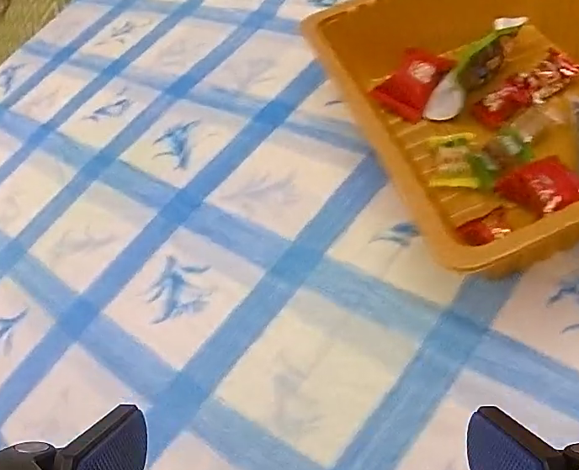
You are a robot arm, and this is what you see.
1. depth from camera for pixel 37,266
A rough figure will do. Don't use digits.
forty-eight centimetres
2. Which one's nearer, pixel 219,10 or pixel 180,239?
pixel 180,239
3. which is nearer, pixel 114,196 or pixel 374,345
pixel 374,345
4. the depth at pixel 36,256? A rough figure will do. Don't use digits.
forty-nine centimetres
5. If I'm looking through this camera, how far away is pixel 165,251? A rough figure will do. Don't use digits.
forty-four centimetres
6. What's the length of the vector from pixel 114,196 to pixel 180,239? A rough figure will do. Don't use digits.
nine centimetres
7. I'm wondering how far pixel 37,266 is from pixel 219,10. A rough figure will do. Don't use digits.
thirty-five centimetres
